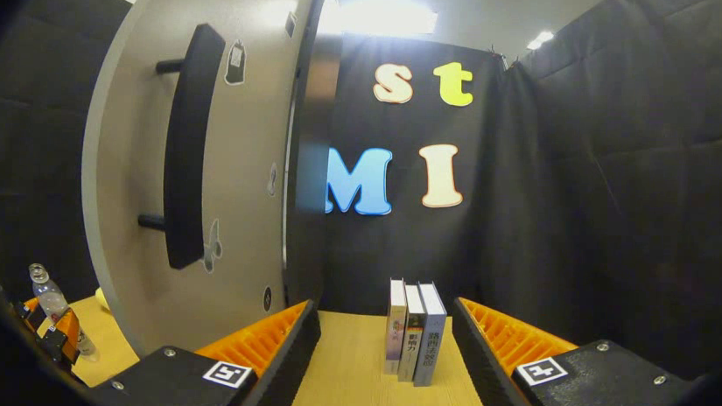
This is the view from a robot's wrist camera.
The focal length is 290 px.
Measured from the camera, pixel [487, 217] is 99.1 centimeters away.
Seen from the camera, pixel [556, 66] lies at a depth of 72.9 centimeters.
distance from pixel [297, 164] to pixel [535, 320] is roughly 87.2 centimeters
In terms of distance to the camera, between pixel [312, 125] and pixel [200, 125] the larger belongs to pixel [312, 125].
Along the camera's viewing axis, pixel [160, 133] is 12.9 centimeters out.
